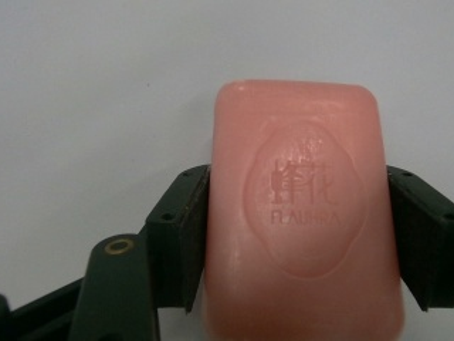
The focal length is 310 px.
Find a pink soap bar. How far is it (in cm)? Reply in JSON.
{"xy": [304, 283], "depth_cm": 7.2}
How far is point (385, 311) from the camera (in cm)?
7.4
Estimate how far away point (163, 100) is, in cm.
12.3
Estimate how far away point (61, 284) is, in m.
0.099
